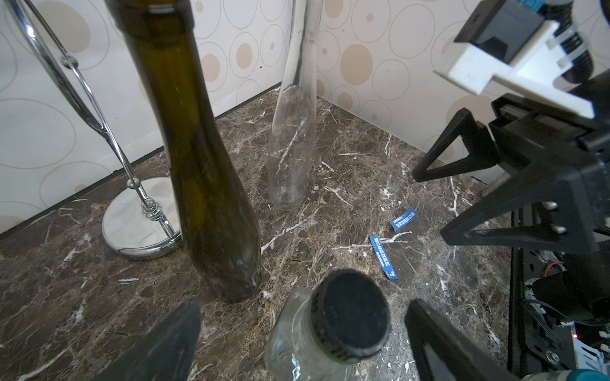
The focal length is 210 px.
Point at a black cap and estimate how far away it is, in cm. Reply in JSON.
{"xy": [350, 311], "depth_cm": 7.6}
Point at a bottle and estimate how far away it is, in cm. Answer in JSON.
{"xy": [219, 225], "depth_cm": 17.0}
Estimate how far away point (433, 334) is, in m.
0.08
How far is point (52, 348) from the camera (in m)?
0.26
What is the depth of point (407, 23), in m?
0.52
